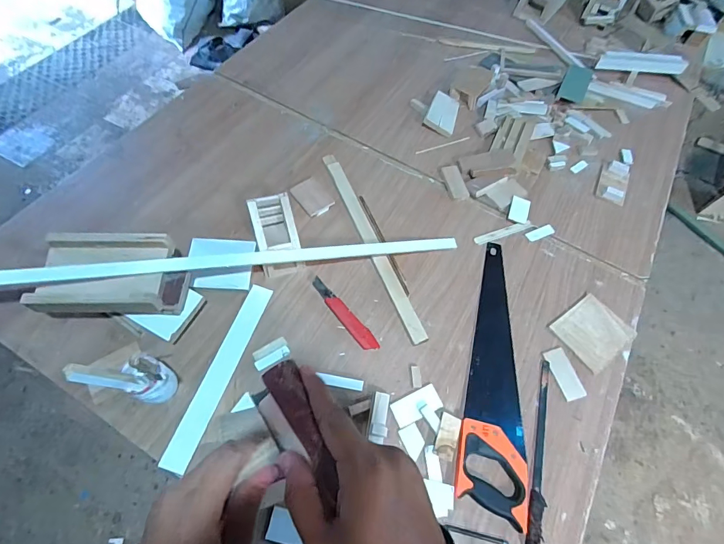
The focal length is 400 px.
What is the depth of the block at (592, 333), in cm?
79.1
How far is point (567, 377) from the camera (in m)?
0.748
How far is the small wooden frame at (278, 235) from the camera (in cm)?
78.8
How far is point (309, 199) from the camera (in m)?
0.893
